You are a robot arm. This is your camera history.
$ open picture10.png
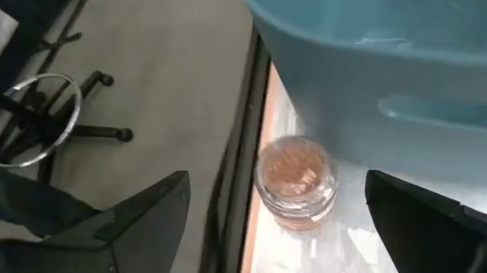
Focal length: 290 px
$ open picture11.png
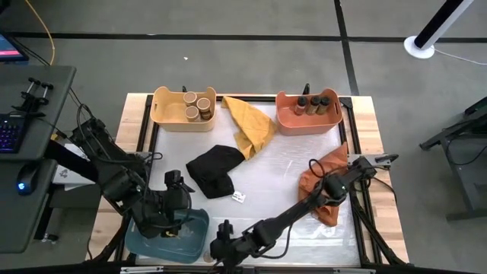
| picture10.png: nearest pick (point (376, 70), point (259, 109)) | point (376, 70) |
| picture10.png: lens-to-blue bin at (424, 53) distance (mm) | 74 |
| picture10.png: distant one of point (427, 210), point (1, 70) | point (1, 70) |
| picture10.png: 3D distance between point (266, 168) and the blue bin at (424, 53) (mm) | 84 |
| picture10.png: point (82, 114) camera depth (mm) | 1386 |
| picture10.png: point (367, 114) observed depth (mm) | 114 |
